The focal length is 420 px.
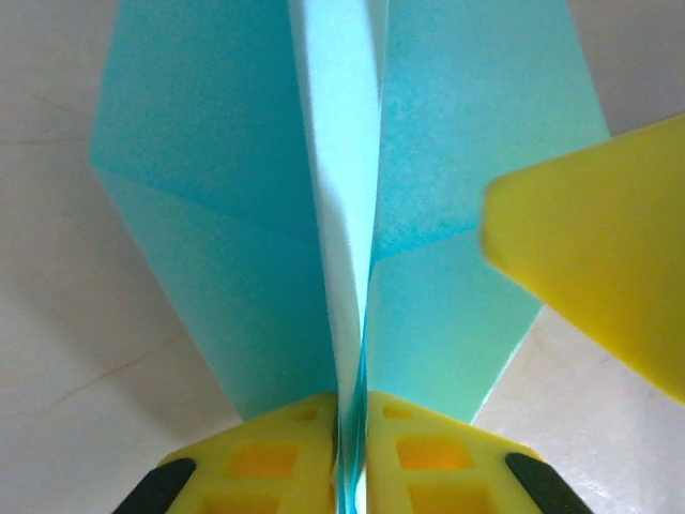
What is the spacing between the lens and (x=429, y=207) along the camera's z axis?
10.5 cm

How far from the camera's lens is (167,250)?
0.09 meters

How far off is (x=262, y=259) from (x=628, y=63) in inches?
5.04

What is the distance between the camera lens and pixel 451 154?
103mm

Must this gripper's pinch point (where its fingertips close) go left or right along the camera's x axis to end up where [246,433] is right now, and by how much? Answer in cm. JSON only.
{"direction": "left", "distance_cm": 1.8}

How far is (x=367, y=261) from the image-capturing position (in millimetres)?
102

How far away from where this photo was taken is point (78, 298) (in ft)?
0.26

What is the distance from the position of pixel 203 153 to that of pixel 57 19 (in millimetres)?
31

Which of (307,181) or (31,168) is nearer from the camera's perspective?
(31,168)

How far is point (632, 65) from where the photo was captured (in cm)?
13.1

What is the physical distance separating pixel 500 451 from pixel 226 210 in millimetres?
68

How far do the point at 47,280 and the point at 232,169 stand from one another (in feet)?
0.13

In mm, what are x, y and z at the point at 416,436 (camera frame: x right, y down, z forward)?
(12, 30, 70)

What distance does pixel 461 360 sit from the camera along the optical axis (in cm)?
12.2

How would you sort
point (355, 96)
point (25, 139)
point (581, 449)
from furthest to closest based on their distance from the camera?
point (581, 449), point (355, 96), point (25, 139)

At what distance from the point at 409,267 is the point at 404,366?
0.091 feet

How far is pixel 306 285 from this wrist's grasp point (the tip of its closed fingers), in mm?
30

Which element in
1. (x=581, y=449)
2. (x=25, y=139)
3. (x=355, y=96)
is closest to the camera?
(x=25, y=139)

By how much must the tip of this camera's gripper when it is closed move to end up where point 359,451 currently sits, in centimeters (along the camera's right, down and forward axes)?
(0.2, 0.6, -0.5)

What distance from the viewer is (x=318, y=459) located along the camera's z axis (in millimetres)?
63

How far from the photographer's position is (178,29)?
79 mm

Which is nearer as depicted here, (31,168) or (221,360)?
(31,168)

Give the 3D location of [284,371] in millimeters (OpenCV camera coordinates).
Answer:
(-14, 27, 100)

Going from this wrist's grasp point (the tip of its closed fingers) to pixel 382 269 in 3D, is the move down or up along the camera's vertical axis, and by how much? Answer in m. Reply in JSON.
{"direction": "up", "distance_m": 0.032}

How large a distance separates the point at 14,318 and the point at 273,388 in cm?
5.4

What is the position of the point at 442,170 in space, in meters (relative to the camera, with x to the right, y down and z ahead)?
(0.024, -0.021, 0.104)

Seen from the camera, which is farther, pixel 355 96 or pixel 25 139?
pixel 355 96
